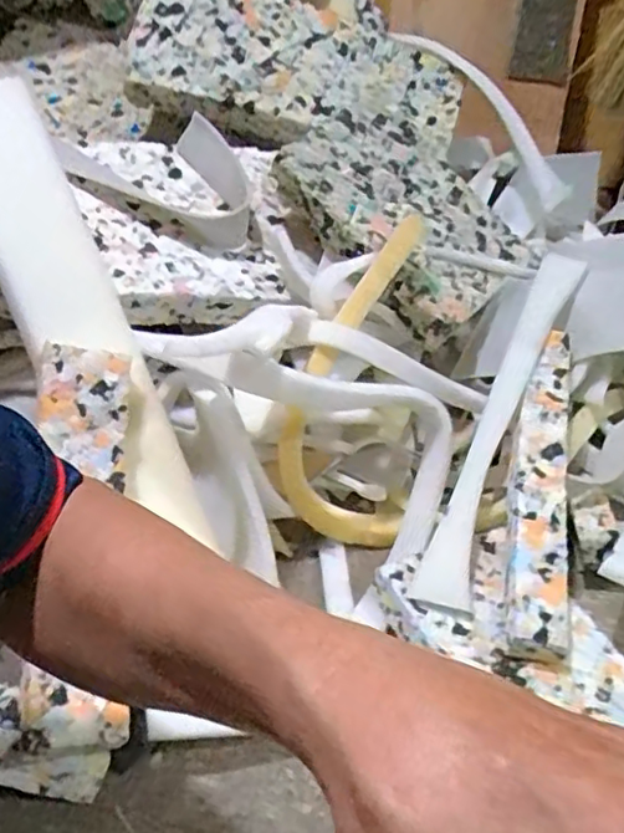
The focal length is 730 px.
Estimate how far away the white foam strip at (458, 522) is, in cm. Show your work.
Edge pixels: (557, 254), (436, 607)
Actual size ≈ 35.0 cm
Size in pixels = √((557 − 436)² + (607 − 254)²) = 373 px
Depth = focal length × actual size / size in pixels = 730 × 35.0 / 373 = 68.5 cm
